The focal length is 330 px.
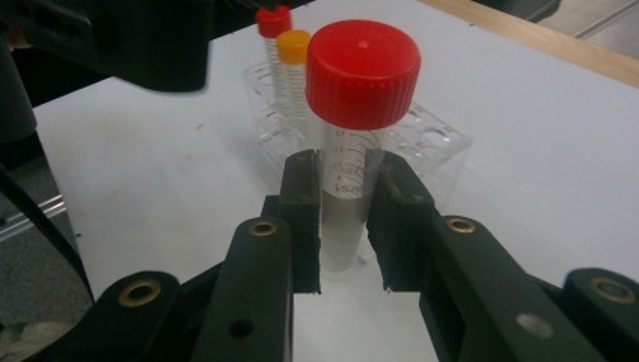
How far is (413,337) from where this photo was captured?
0.195 m

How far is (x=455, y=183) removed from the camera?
0.869 ft

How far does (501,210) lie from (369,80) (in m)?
0.241

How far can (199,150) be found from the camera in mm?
303

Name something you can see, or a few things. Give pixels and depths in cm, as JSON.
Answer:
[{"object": "red-capped tube", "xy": [273, 29], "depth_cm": 19.1}, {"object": "red screw cap", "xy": [362, 80], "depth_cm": 4.8}, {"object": "orange-capped tube", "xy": [294, 58], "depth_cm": 18.0}]

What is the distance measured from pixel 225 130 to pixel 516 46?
13.83 inches

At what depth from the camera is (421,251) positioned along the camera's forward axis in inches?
3.11

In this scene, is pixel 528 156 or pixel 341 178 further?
pixel 528 156

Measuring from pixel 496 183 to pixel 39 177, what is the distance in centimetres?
147.2

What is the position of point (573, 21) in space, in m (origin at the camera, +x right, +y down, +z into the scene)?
(1.358, -0.849, 1.739)

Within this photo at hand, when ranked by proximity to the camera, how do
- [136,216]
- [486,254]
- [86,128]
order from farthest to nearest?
[86,128]
[136,216]
[486,254]

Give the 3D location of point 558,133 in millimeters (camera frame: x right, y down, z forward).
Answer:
(216, -43, 294)

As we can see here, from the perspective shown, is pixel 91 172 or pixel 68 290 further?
pixel 68 290

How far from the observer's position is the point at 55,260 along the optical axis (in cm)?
100.6

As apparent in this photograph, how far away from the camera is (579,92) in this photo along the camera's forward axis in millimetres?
328

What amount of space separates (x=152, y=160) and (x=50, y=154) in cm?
10.3

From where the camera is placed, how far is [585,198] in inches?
9.83

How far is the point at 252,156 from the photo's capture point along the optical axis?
29.5 centimetres
